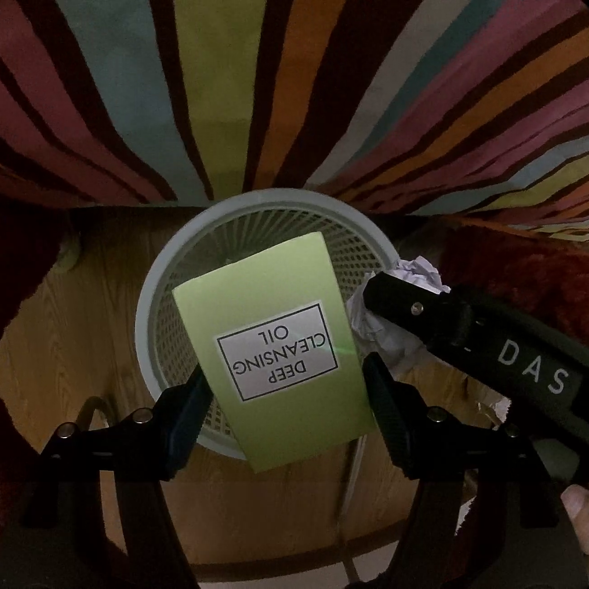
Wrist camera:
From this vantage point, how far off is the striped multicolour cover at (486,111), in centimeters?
About 8.8 centimeters.
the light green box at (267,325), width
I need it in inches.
About 2.0 inches.
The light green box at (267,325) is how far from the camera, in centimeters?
About 8.8 centimeters.
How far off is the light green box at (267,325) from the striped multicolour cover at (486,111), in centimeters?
About 14.4 centimeters.
